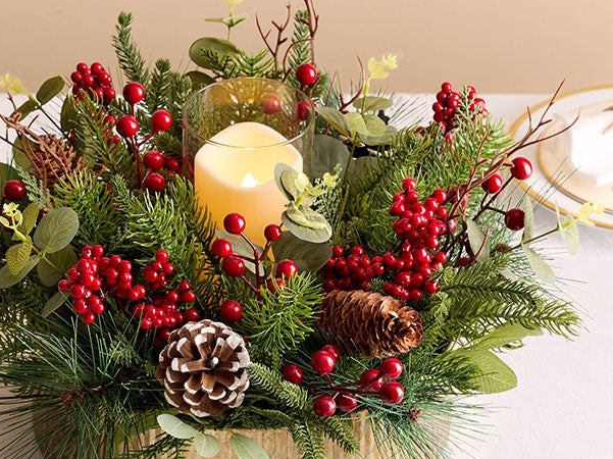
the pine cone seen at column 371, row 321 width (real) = 0.04 metres
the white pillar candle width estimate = 0.08 metres
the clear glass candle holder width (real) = 0.11 metres
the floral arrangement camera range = 1.28 metres
